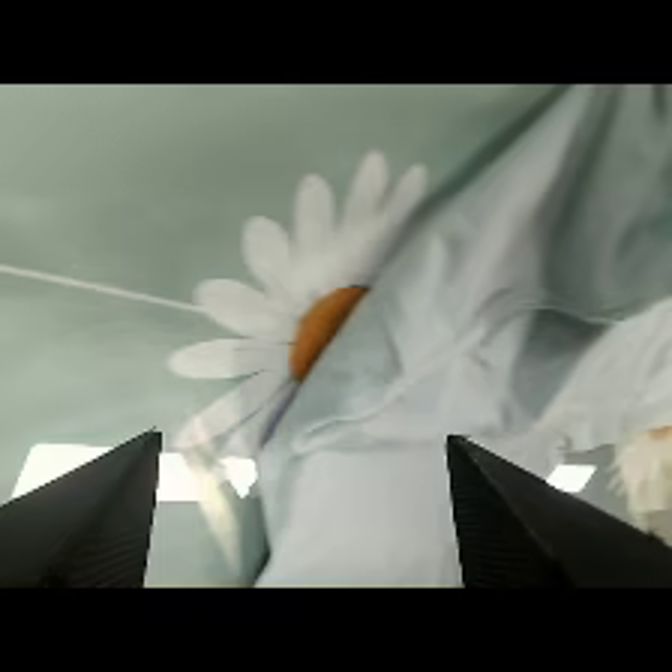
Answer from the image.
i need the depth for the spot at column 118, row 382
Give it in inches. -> 8 in
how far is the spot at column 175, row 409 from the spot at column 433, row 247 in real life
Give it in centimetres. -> 11 cm
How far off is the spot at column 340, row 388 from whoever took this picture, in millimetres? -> 256 mm
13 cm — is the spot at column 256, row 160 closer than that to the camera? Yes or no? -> no
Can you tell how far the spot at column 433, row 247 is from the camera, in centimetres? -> 26 cm
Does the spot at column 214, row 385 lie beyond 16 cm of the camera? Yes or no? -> yes
